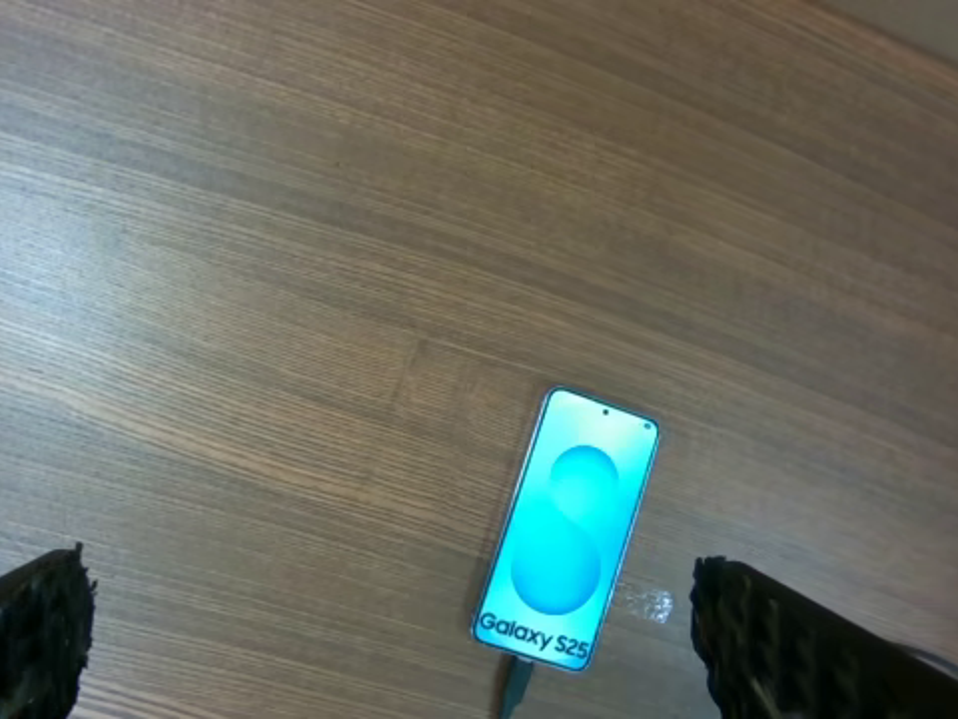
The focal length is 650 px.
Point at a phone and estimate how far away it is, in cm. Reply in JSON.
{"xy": [591, 450], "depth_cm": 36.2}
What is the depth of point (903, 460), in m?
0.399
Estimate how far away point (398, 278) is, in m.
0.361
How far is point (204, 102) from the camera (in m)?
0.351
